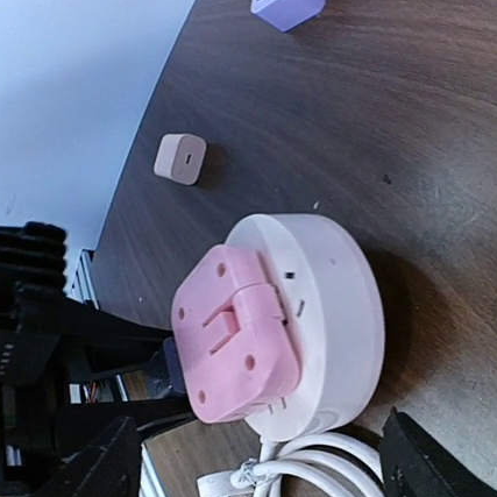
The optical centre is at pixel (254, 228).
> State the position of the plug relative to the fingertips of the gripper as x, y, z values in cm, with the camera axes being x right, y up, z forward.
(-4.0, -0.6, 7.8)
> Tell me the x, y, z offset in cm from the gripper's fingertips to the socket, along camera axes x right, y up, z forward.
(2.7, 2.4, 3.7)
